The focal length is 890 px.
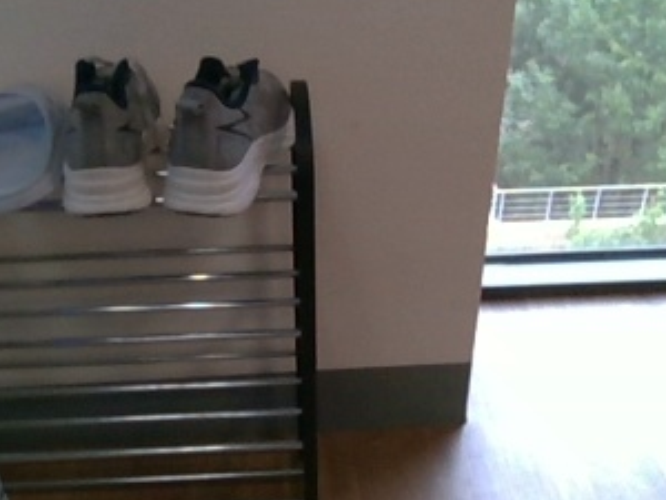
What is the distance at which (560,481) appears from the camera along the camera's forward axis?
1165mm

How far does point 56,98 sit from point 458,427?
2.301ft

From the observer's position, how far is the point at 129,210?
838 millimetres

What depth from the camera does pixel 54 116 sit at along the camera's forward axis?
32.86 inches

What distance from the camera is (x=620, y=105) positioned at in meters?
1.485

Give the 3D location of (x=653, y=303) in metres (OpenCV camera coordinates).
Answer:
(0.561, 0.095, 1.565)

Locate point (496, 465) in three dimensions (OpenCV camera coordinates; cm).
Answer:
(22.0, 29.2, 118.7)

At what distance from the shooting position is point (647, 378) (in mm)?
1367

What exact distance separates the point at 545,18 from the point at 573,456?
0.665m

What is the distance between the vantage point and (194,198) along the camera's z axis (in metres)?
0.831

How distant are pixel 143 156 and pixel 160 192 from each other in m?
0.071

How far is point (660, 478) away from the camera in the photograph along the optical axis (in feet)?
3.851

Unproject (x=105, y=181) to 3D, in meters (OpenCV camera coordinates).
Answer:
(-0.210, -0.063, 0.815)

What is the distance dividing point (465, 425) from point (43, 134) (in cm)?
73.5

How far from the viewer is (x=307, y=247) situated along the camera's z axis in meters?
0.890

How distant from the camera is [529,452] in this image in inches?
47.89
